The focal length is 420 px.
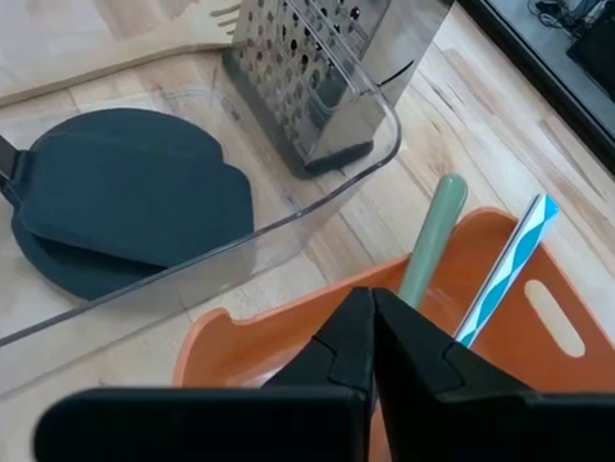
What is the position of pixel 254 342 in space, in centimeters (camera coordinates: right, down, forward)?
(-2.6, 5.5, 20.9)

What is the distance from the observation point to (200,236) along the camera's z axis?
0.241 metres

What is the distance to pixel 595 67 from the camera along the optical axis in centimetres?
244.0

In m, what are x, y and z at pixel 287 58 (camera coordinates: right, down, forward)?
(-0.012, -0.109, 0.265)

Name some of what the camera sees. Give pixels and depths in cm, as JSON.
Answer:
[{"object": "green-handled utensil", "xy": [427, 238], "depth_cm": 22.7}]

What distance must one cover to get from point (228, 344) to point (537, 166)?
35.3 centimetres

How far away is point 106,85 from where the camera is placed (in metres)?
0.289

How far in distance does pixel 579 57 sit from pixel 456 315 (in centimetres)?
296.3

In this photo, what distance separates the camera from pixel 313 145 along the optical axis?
275mm

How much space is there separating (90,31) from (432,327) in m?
0.333

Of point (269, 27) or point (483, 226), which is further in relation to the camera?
point (269, 27)

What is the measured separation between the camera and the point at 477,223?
0.771 ft

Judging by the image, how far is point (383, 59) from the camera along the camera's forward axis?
0.233 metres

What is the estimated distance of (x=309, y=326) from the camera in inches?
9.14

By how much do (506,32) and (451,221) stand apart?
0.363 metres

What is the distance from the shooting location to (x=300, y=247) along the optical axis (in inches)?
10.54

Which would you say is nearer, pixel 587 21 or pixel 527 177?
pixel 527 177

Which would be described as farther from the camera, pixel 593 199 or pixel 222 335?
pixel 593 199
